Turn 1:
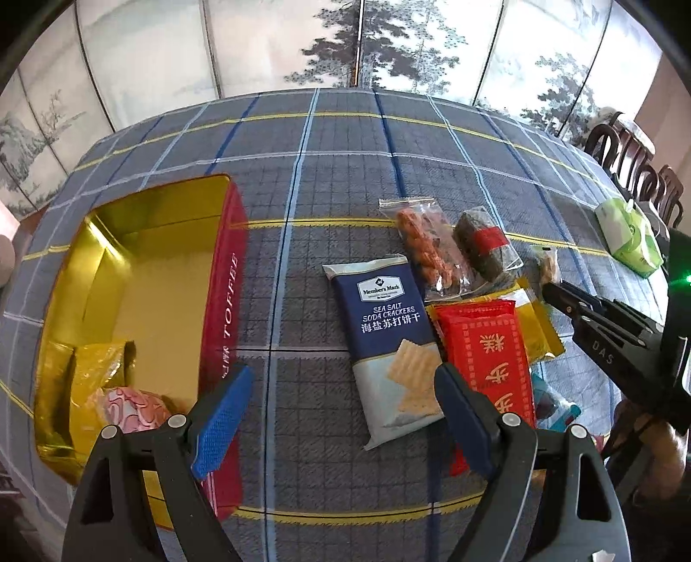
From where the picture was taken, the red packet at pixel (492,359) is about 142 millimetres away.
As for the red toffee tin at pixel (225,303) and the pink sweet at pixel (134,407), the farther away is the red toffee tin.
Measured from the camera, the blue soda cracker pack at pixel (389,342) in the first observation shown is 157 millimetres away.
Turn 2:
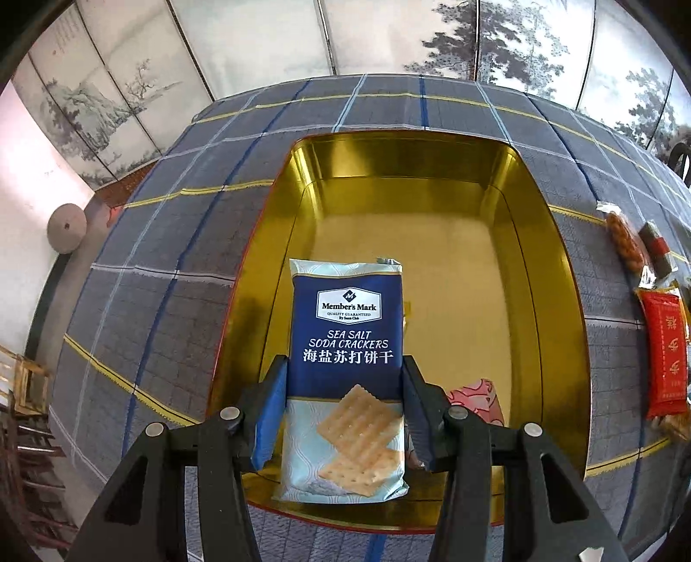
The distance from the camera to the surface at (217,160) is 285 millimetres.
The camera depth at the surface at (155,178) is 310 millimetres.
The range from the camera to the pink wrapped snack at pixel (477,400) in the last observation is 108 millimetres.
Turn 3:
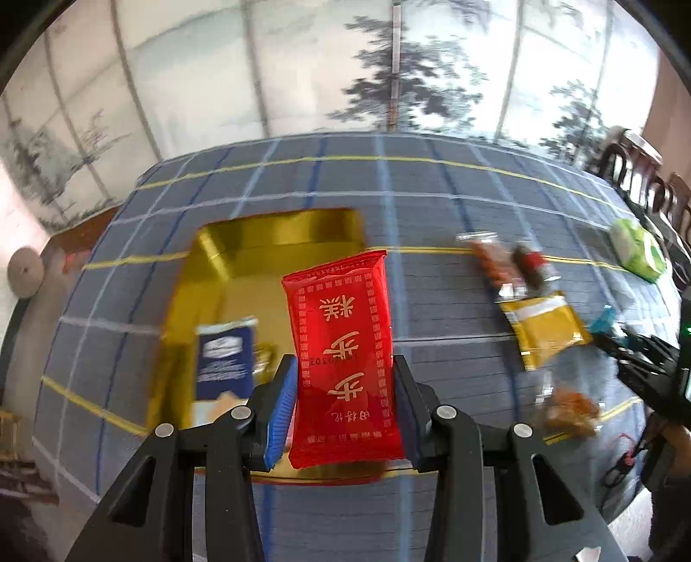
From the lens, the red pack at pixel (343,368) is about 113 millimetres away.
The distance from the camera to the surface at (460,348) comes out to 221 millimetres.
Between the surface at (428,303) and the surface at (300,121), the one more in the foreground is the surface at (428,303).
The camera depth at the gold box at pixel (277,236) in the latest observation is 280 millimetres.
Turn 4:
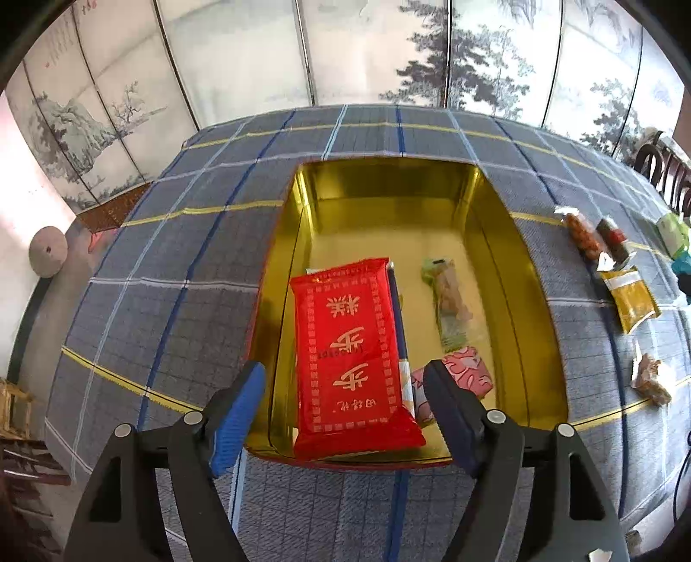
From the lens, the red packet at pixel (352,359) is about 126 millimetres away.
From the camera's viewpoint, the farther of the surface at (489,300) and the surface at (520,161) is the surface at (520,161).
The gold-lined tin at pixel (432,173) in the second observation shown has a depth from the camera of 200 millimetres.
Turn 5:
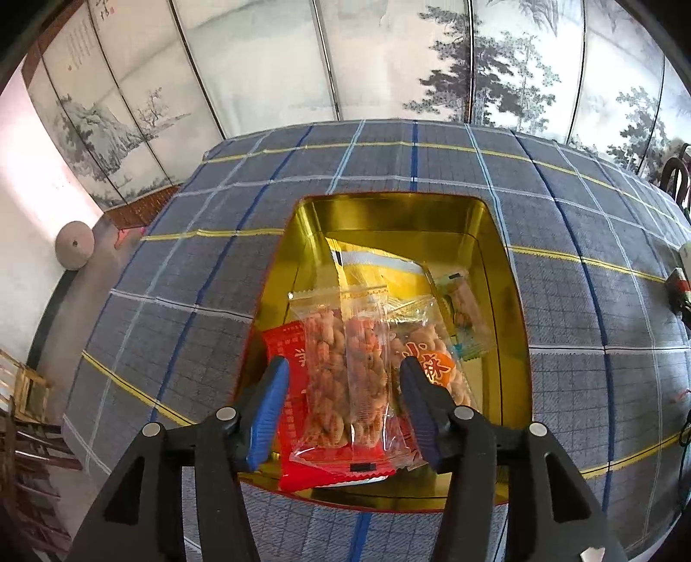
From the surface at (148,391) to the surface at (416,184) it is 387 millimetres.
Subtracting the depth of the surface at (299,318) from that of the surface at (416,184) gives 163 millimetres.
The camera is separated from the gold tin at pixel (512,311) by 156 millimetres.
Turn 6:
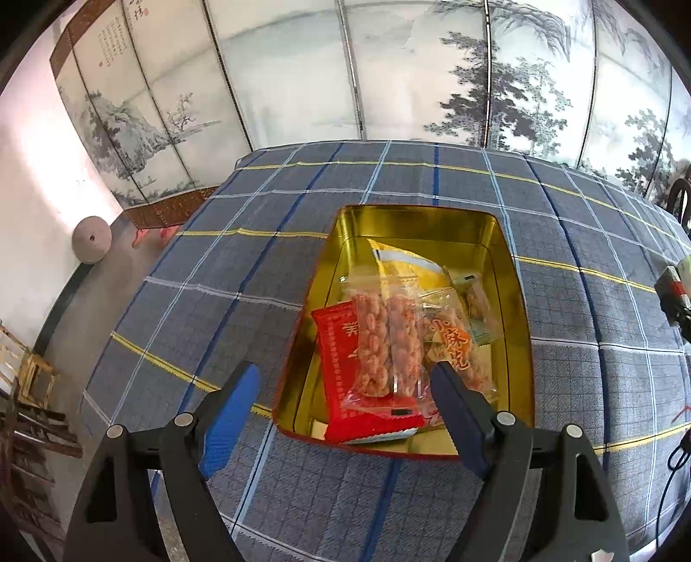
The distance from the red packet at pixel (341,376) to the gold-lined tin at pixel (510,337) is 151 millimetres.
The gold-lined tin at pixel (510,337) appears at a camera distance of 199 millimetres.
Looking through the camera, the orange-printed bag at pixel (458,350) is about 166 millimetres away.
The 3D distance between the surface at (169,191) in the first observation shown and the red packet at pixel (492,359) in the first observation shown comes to 271 millimetres.
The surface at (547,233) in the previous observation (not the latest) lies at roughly 236 millimetres from the camera.
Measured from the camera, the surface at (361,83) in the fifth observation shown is 725 millimetres away.
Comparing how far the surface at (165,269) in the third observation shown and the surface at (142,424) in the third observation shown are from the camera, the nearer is the surface at (142,424) in the third observation shown.
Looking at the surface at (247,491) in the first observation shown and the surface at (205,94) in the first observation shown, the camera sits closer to the surface at (247,491) in the first observation shown.
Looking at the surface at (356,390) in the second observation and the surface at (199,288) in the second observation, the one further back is the surface at (199,288) in the second observation.
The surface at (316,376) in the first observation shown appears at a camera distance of 161 millimetres.
